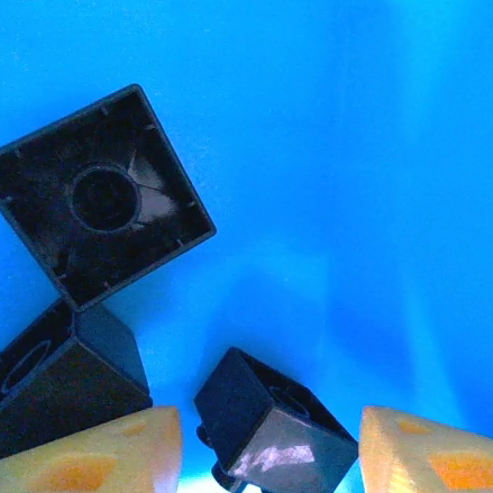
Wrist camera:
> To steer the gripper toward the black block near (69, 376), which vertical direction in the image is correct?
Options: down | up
up
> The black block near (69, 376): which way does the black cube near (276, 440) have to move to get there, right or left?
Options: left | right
left
